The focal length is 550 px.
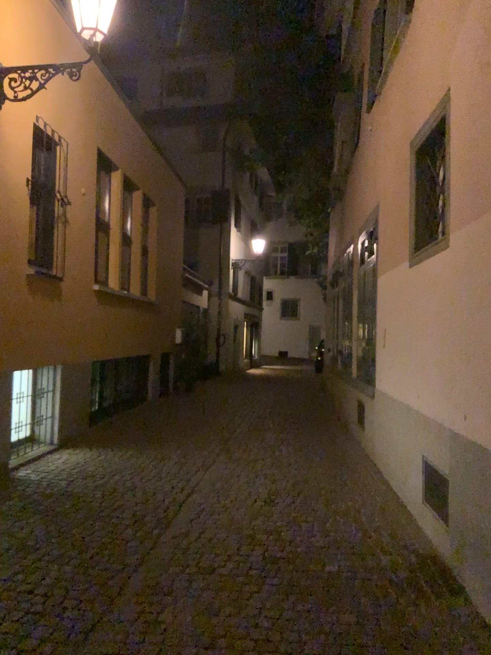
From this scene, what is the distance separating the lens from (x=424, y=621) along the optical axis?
2863mm

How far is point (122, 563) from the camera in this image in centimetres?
356

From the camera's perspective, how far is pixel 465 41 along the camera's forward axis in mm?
3396

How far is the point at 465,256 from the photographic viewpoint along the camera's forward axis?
3316 mm

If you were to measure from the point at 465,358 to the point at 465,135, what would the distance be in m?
1.39

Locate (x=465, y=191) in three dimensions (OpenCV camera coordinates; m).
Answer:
(1.38, -0.80, 3.41)

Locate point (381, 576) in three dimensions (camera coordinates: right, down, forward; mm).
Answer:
(845, 1580, 3391)

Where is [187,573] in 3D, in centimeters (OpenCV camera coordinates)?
(-36, 158, 343)

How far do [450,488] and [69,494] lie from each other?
3169 mm

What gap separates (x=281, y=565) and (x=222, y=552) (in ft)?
1.44

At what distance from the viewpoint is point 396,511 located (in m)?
4.58

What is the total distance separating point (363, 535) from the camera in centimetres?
407

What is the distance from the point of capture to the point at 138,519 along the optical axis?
4336 mm

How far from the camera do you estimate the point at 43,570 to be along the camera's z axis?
133 inches

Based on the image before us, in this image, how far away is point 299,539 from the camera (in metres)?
3.97
